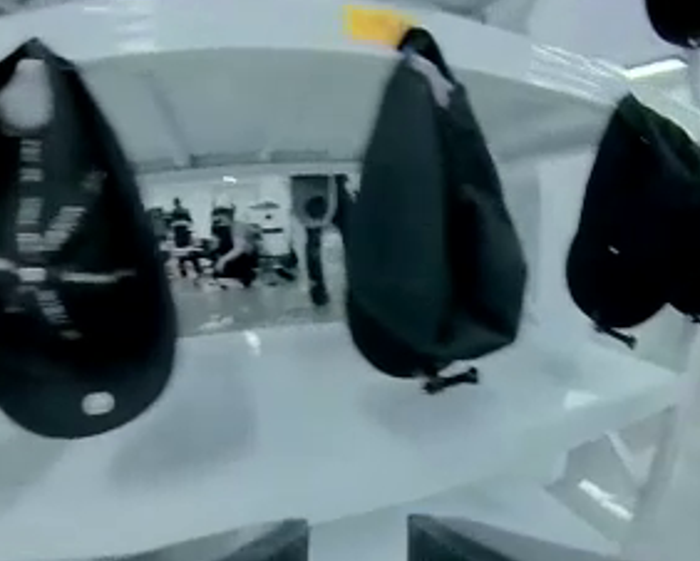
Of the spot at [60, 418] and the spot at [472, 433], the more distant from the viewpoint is the spot at [472, 433].
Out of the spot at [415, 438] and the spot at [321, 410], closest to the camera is the spot at [415, 438].
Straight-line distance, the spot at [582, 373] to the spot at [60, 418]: 0.65 metres.
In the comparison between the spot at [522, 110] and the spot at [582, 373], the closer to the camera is the spot at [522, 110].
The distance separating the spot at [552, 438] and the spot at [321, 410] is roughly 0.29 metres.
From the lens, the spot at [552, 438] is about 0.39 metres away.
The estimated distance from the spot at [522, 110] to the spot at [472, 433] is 0.39 metres.
